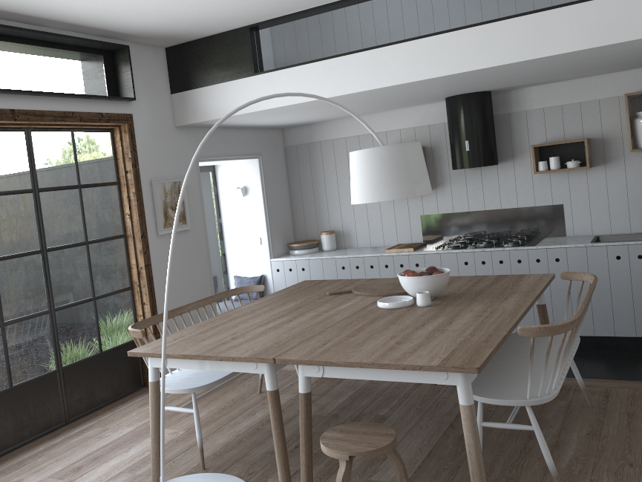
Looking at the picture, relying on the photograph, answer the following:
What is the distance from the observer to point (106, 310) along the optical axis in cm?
506

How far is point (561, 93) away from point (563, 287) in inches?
69.0

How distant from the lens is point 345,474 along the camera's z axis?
2712mm

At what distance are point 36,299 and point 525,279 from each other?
330cm

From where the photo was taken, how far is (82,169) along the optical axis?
4.89 metres

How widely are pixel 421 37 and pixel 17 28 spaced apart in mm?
2754

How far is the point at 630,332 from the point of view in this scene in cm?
554

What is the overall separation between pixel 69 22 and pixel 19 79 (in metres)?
0.53

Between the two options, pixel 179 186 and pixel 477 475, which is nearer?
pixel 477 475

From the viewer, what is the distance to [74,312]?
4.77 metres

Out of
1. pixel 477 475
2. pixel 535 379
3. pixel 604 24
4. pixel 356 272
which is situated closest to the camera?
pixel 477 475

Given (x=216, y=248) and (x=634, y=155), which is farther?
(x=216, y=248)

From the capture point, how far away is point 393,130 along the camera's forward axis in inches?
267

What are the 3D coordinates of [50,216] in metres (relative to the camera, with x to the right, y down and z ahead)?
(-1.96, -0.18, 4.61)

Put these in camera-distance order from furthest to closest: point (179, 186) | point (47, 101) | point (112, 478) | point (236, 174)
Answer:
point (236, 174) > point (179, 186) > point (47, 101) > point (112, 478)

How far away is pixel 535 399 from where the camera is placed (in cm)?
305

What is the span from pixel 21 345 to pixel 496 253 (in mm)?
3949

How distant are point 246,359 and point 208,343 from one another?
1.40 feet

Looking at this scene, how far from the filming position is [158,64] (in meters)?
5.52

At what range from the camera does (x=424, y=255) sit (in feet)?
20.4

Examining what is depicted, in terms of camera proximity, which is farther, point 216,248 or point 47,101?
point 216,248

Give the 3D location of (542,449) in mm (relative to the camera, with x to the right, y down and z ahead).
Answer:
(992, 932, 3067)

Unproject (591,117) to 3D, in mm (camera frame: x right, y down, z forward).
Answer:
(2377, -1094, 5959)
